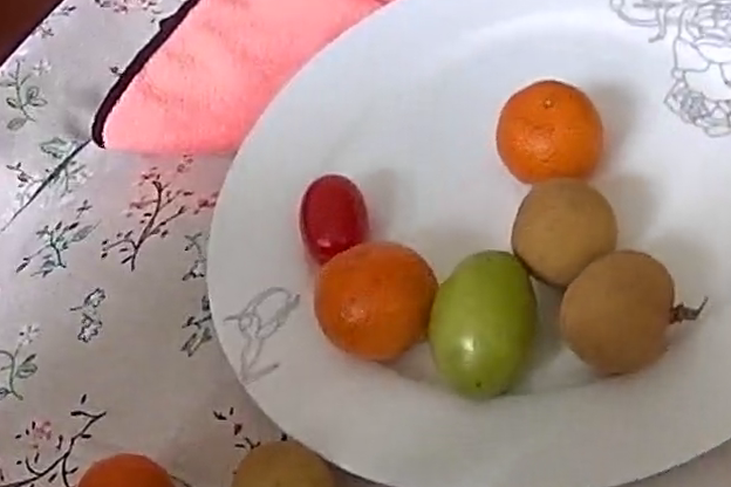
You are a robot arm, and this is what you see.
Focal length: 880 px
Should I tell a person facing the camera to turn to their right from the brown fruit at (x=566, y=221) to find the red cherry tomato at (x=332, y=217)? yes
Would a right-to-left scan of this photo reach the red cherry tomato at (x=332, y=217) before the brown fruit at (x=566, y=221)? no
